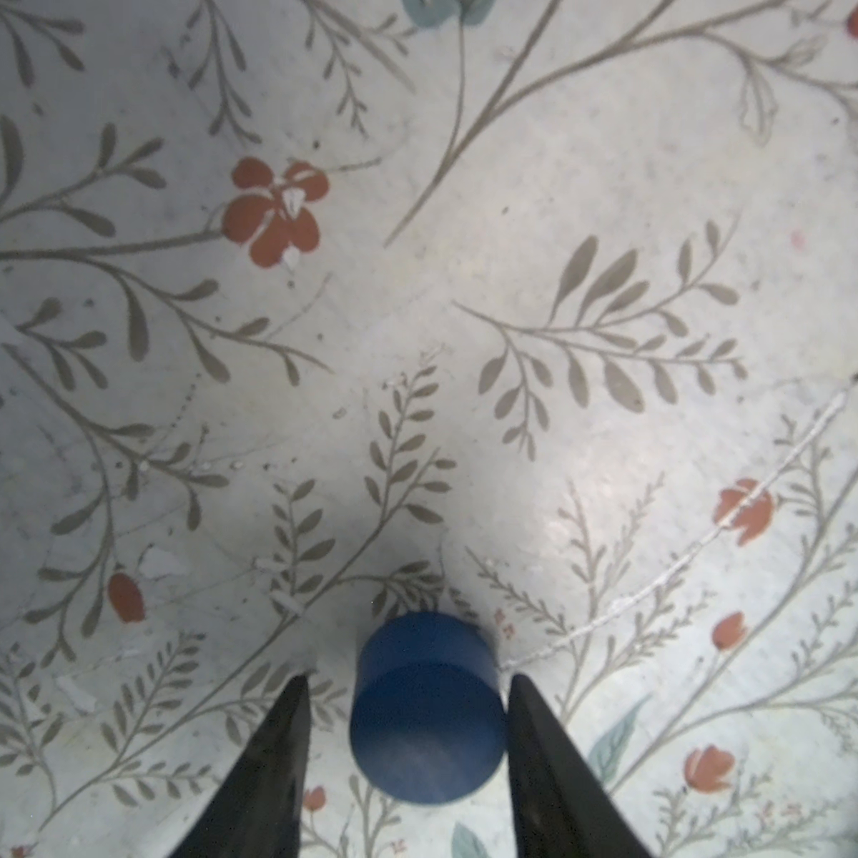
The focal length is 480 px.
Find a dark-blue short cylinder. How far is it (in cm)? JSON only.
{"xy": [427, 722], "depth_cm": 8.9}
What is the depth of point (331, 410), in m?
0.09
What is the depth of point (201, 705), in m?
0.11
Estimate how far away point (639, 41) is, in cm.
8.0
